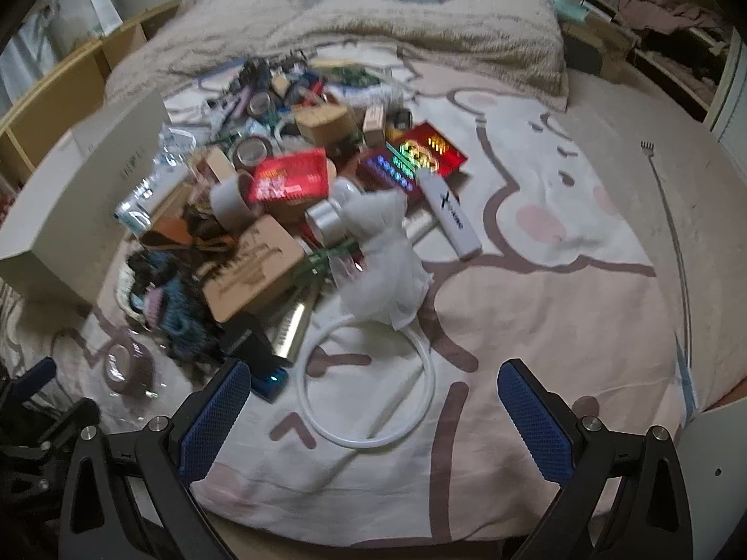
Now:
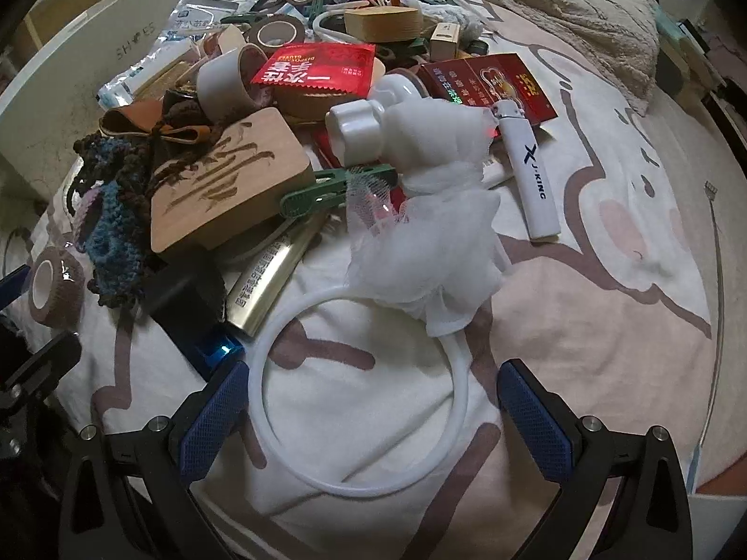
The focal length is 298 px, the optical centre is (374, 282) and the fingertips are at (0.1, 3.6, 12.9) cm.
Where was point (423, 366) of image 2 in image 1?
[402, 354]
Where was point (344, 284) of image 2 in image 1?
[340, 317]
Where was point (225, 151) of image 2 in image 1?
[247, 252]
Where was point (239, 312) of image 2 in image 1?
[281, 349]
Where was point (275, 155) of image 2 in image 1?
[282, 250]
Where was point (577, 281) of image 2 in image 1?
[500, 274]
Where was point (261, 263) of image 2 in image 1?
[288, 317]
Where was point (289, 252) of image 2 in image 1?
[304, 307]
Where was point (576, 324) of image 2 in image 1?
[506, 302]
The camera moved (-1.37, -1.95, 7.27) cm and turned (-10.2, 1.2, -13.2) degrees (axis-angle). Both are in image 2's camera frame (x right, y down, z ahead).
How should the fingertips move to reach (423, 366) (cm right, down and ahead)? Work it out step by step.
Same point in image 1: (402, 354)
Lens distortion: small
With the camera's turn undone = (402, 354) rotated by (10.2, -1.2, 13.2) degrees = (384, 304)
Parallax in y = 304 − 366 = -62 px
Pixels from centre = 304 − 282 = 22 px
Depth = (focal length × move down − pixels from centre × move ahead) ÷ parallax = (298 × (-1.95) − 22 × 7.27) ÷ (-62) = (-581.1 − 159.94) ÷ (-62) = -741.04 ÷ (-62) = 12.0 cm
Right of the camera = (x − centre x) × depth ÷ focal length = (423 − 374) × 12.0 ÷ 298 = 2.0 cm
Down from the camera = (y − centre y) × depth ÷ focal length = (366 − 282) × 12.0 ÷ 298 = 3.4 cm
From the fingertips = (right, down, depth) − fingertips = (2.0, 3.4, 12.0) − (0.1, 3.6, 12.9) = (1.9, -0.2, -0.9) cm
Between the fingers? yes
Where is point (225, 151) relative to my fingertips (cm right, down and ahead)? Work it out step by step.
Same point in image 1: (247, 252)
Lens distortion: too large to triangulate
Depth by eye ≈ 11.5 cm
Right of the camera ≈ -6.9 cm
Down from the camera ≈ -6.0 cm
From the fingertips = (right, down, depth) − fingertips = (-6.9, -6.0, 11.5) − (0.1, 3.6, 12.9) = (-7.0, -9.6, -1.4) cm
Between the fingers? no
